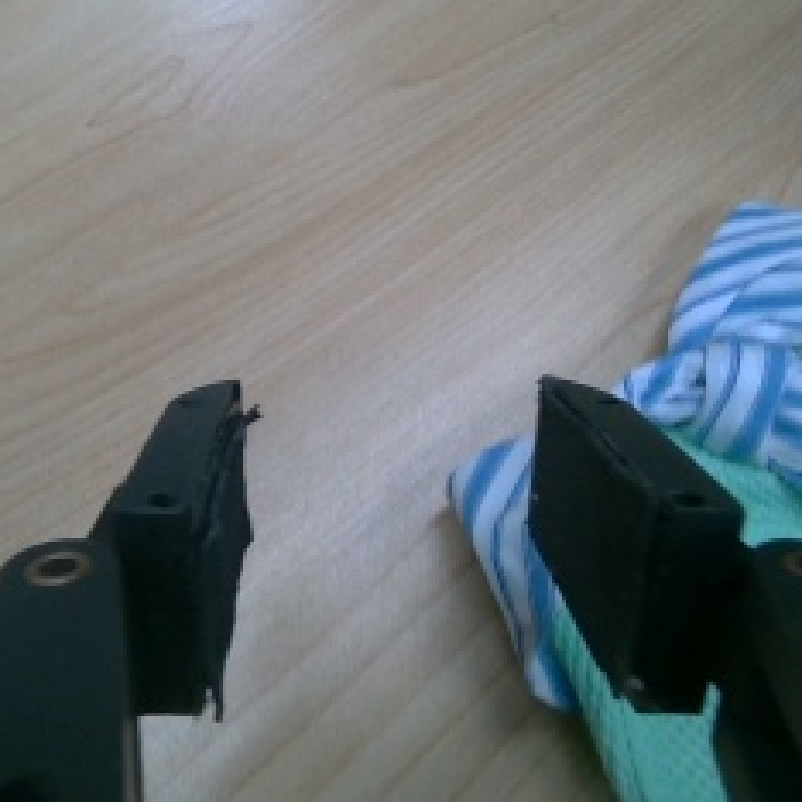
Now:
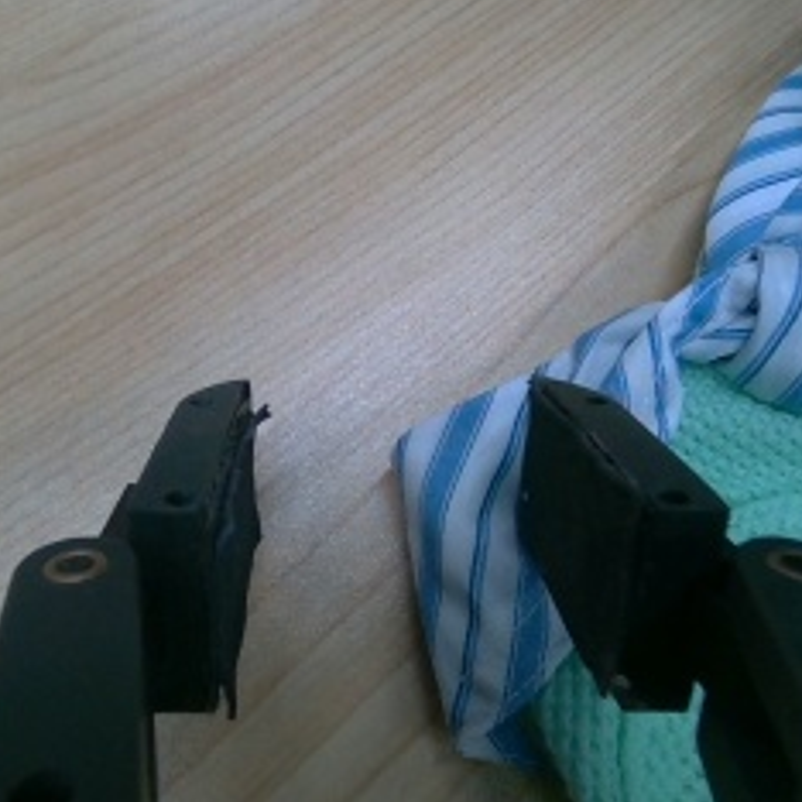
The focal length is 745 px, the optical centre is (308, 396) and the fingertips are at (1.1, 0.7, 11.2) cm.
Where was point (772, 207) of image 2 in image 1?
[719, 312]
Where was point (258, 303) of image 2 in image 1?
[343, 392]
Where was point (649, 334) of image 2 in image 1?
[625, 391]
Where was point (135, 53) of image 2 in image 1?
[247, 213]
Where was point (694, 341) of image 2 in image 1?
[659, 403]
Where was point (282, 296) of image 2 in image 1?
[361, 386]
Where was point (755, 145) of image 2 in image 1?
[708, 266]
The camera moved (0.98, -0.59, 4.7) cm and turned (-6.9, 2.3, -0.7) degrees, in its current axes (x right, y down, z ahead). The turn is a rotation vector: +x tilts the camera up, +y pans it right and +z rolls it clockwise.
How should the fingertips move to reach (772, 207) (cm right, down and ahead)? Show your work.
In image 1: (719, 312)
Lens distortion: small
Corrected for the turn = (719, 312) rotated by (6.9, -2.3, 0.7) degrees = (690, 227)
Parallax in x = 690 − 772 = -82 px
Pixels from centre = 690 − 308 = 382 px
Depth = (focal length × move right − pixels from centre × move ahead) ÷ parallax = (745 × 0.98 − 382 × 4.7) ÷ (-82) = (730.1 − 1795.4) ÷ (-82) = -1065.3 ÷ (-82) = 13.0 cm
Right of the camera = (x − centre x) × depth ÷ focal length = (772 − 308) × 13.0 ÷ 745 = 8.1 cm
Down from the camera = (y − centre y) × depth ÷ focal length = (207 − 396) × 13.0 ÷ 745 = -3.3 cm
From the fingertips = (right, down, depth) − fingertips = (8.1, -3.3, 13.0) − (1.1, 0.7, 11.2) = (7.0, -4.0, 1.8) cm
Between the fingers? no
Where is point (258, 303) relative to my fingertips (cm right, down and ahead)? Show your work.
In image 1: (343, 392)
Lens distortion: small
Corrected for the turn = (343, 392) rotated by (6.9, -2.3, 0.7) degrees = (314, 302)
Parallax in x = 314 − 258 = 56 px
Pixels from centre = 314 − 308 = 6 px
Depth = (focal length × move right − pixels from centre × move ahead) ÷ parallax = (745 × 0.98 − 6 × 4.7) ÷ 56 = (730.1 − 28.2) ÷ 56 = 701.9 ÷ 56 = 12.5 cm
Right of the camera = (x − centre x) × depth ÷ focal length = (258 − 308) × 12.5 ÷ 745 = -0.8 cm
Down from the camera = (y − centre y) × depth ÷ focal length = (303 − 396) × 12.5 ÷ 745 = -1.6 cm
From the fingertips = (right, down, depth) − fingertips = (-0.8, -1.6, 12.5) − (1.1, 0.7, 11.2) = (-1.9, -2.3, 1.3) cm
Between the fingers? no
